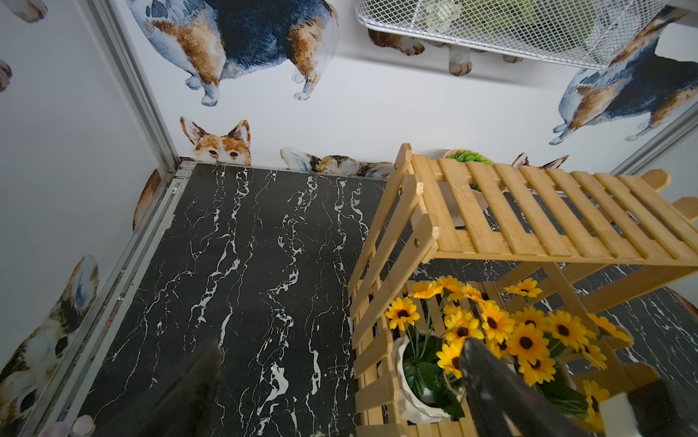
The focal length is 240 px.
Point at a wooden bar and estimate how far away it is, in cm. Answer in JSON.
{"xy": [549, 235], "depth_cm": 19.3}
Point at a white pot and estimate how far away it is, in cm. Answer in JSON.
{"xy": [415, 412], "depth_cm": 26.5}
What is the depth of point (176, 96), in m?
0.47
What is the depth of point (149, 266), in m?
0.41
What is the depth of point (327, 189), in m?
0.58
